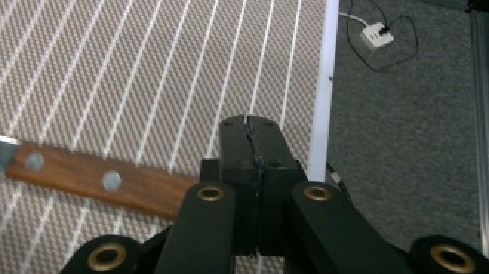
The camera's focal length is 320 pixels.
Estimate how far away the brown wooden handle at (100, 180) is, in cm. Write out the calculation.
Physical size ≈ 1.3 cm
Edges: (96, 198), (105, 160)
Size in pixels = √((105 - 96)² + (198 - 160)²) = 39 px
Distance = focal length × physical size / size in pixels = 320 × 1.3 / 39 = 10.7 cm
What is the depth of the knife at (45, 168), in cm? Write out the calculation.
Physical size ≈ 1.4 cm
Edges: (42, 185), (51, 147)
Size in pixels = √((51 - 42)² + (185 - 147)²) = 39 px
Distance = focal length × physical size / size in pixels = 320 × 1.4 / 39 = 11.5 cm
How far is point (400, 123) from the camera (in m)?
0.843
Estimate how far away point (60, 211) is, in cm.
11.3
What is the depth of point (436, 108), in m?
0.862
